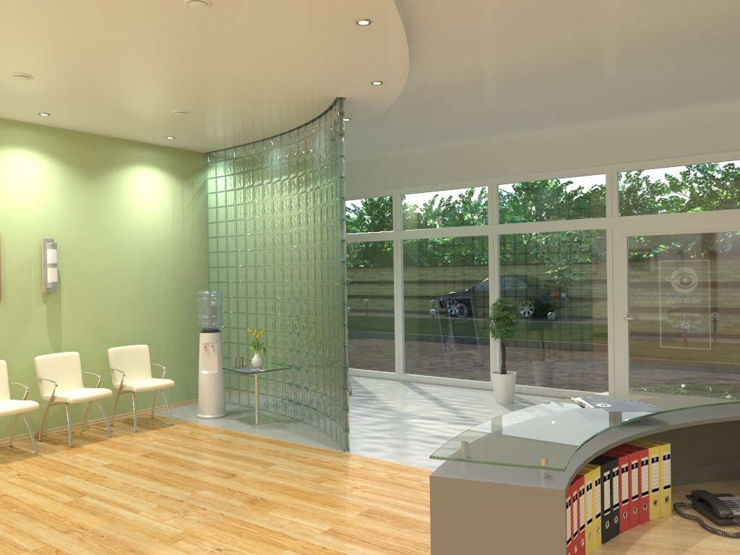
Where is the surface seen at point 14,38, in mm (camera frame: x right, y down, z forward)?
(-2456, -1648, 4422)

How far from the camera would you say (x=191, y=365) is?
8.46 meters

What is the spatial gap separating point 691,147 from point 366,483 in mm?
5389

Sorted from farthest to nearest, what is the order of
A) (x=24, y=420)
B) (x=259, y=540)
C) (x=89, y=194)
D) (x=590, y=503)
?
(x=89, y=194), (x=24, y=420), (x=259, y=540), (x=590, y=503)

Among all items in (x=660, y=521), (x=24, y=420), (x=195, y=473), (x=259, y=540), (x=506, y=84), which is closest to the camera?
(x=660, y=521)

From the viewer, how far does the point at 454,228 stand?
941cm

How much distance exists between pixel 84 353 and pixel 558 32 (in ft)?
19.5

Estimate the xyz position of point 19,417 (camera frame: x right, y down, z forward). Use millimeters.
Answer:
(-3674, 1464, 6710)

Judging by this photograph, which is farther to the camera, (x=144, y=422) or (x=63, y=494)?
(x=144, y=422)

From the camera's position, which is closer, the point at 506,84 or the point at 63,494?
the point at 63,494

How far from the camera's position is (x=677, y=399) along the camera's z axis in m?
2.72

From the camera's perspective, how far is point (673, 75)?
19.8ft

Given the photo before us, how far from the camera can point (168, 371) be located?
818 cm

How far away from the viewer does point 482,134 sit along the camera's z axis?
8.51 m

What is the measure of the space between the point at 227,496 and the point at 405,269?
5617 mm

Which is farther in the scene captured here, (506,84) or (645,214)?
(645,214)

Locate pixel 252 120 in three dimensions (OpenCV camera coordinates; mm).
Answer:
(-1260, -1686, 6876)

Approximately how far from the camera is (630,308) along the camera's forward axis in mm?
7961

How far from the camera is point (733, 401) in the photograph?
8.71 feet

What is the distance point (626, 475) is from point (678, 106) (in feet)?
19.7

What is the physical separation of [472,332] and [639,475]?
6.84 meters

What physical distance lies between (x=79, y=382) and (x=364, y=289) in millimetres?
4729

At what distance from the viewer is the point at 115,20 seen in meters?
4.14
